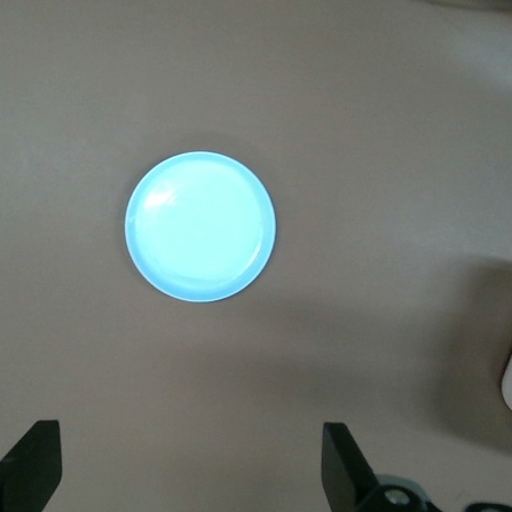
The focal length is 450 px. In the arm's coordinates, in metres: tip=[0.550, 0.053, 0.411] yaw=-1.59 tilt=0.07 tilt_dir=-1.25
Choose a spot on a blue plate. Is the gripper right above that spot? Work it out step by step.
Blue plate: pixel (201, 226)
Going straight down, the gripper lands at: (191, 307)
Gap right in the picture ≈ 0.015 m
Gap up in the picture ≈ 0.104 m
Picture right, in the arm's axes = (cos(yaw), sin(yaw)) = (cos(-1.59), sin(-1.59)) = (-0.019, -1.000)
Picture up, in the arm's axes = (-sin(yaw), cos(yaw)) = (1.000, -0.019)
Move = gap right · picture right + gap up · picture up = 0.015 · (-0.019, -1.000) + 0.104 · (1.000, -0.019) = (0.104, -0.017) m
Target = tip + move = (0.550, 0.053) + (0.104, -0.017) = (0.654, 0.036) m
Length of the move = √(0.104² + (-0.017)²) = 0.105 m
Lined up (within 0.02 m)? 0.105 ≥ 0.02, so no
